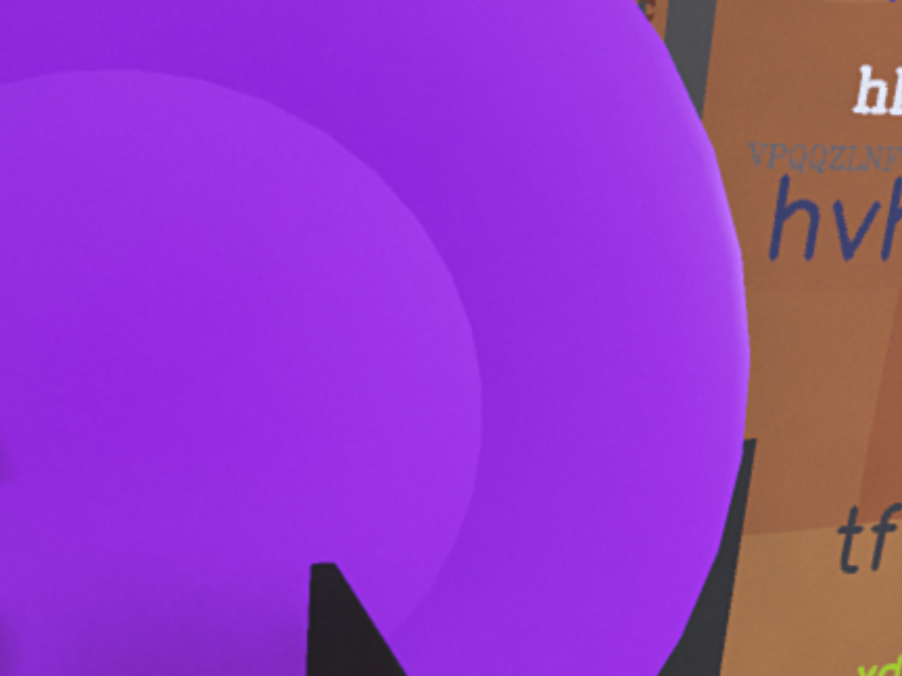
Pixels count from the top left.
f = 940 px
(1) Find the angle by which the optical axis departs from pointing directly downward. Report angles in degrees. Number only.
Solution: 20
